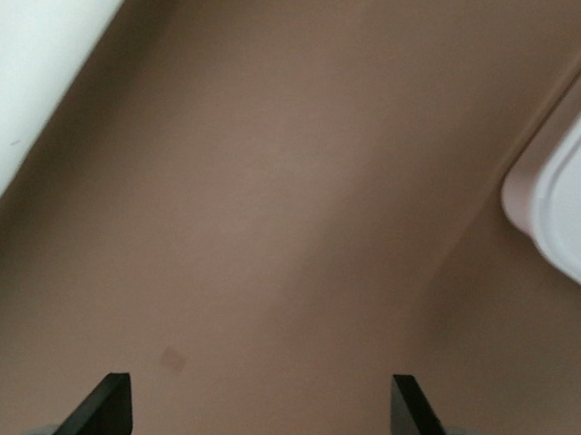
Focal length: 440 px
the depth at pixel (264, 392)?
45.8cm, roughly.
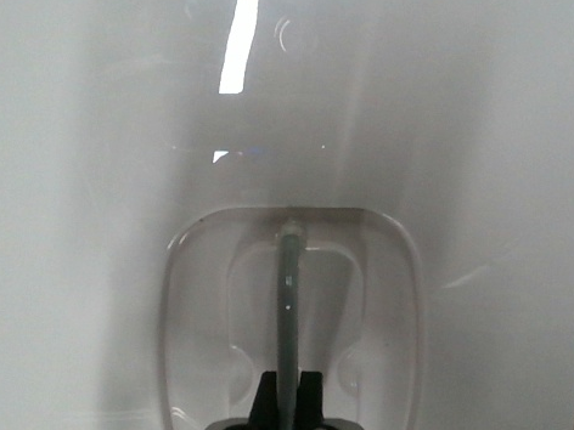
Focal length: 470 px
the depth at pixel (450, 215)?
17.1cm, roughly.
